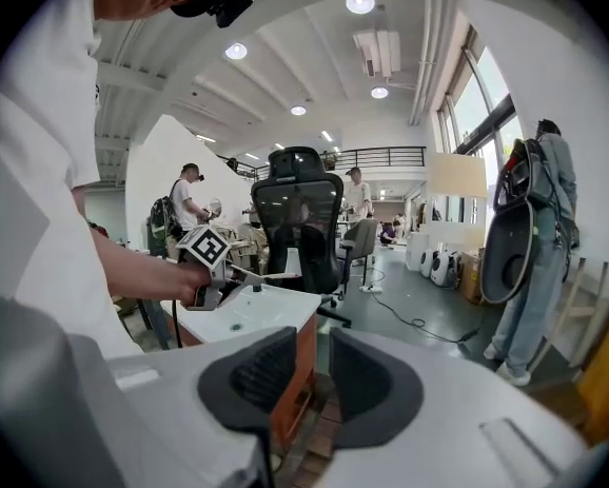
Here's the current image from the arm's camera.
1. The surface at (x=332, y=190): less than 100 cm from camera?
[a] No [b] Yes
b
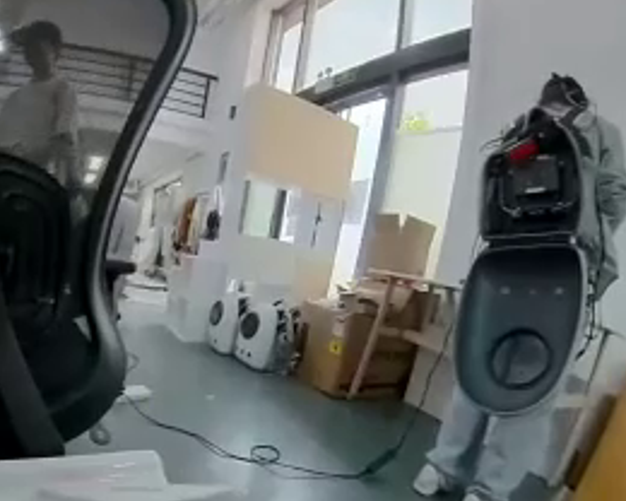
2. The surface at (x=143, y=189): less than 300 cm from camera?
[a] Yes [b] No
b
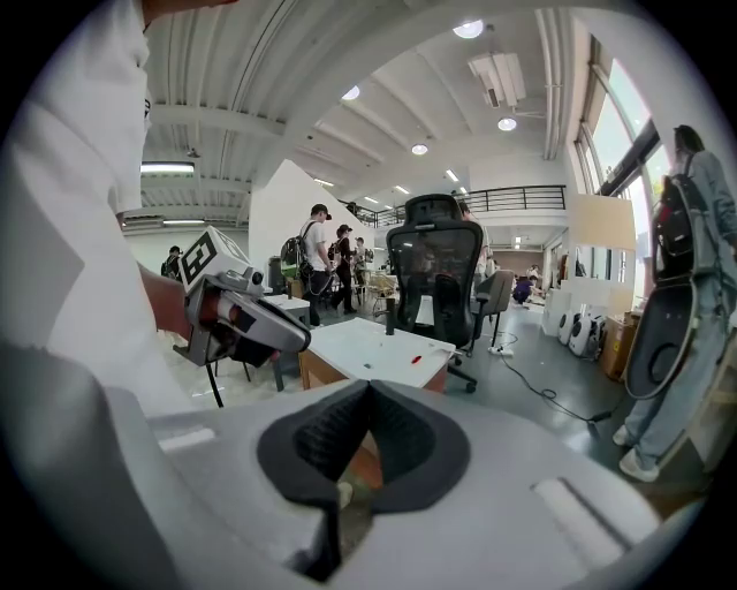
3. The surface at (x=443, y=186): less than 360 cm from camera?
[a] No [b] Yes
a
